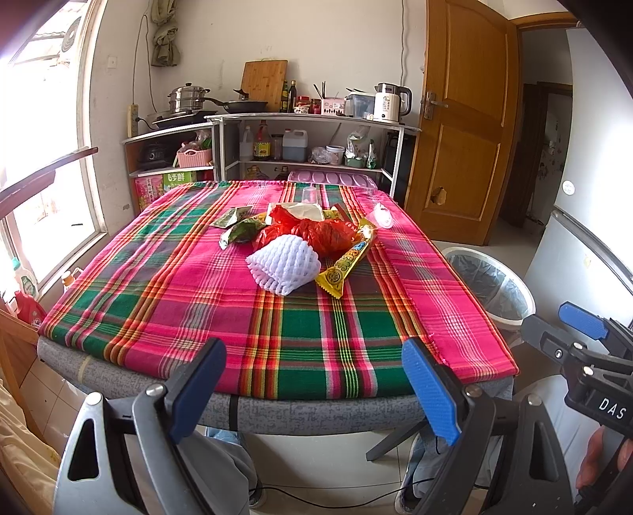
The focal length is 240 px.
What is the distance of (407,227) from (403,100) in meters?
1.095

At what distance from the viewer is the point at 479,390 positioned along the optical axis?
2.55 inches

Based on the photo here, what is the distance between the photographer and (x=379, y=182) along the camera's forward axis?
1640mm

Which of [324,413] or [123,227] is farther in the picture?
[123,227]

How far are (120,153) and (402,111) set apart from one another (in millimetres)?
1747

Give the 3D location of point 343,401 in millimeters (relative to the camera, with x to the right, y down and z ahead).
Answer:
(23, 99, 169)

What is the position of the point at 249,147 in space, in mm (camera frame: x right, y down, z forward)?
(-422, -830, 1437)

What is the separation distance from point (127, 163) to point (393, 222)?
1680mm

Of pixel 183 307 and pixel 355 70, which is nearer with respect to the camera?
pixel 183 307

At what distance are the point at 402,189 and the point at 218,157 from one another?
115.0cm

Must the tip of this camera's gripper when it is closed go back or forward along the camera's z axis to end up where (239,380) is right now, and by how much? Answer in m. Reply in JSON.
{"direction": "forward", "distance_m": 0.039}

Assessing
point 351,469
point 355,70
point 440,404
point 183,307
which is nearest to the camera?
point 440,404

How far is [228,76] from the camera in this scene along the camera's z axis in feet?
4.120

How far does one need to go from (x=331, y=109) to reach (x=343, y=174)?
0.454m

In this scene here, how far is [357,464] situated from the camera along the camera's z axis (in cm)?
48.6

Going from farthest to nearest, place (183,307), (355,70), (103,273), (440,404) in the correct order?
1. (355,70)
2. (103,273)
3. (183,307)
4. (440,404)

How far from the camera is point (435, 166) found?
1.272 m

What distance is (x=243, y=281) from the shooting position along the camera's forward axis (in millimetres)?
277

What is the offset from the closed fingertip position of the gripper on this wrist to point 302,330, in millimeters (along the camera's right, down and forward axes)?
(-9, 20, 93)

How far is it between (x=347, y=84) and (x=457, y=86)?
753 millimetres

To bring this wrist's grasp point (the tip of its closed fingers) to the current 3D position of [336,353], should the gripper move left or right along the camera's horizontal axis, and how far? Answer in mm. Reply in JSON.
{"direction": "right", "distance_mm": 20}

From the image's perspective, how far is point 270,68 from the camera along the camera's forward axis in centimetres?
120.3

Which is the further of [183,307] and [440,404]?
[183,307]

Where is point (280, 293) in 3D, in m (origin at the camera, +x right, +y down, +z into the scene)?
(-0.034, 0.022, 0.252)

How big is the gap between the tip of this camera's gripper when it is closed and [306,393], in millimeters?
67

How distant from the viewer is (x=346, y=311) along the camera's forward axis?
9.79 inches

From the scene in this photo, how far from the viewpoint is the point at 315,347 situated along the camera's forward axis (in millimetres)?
209
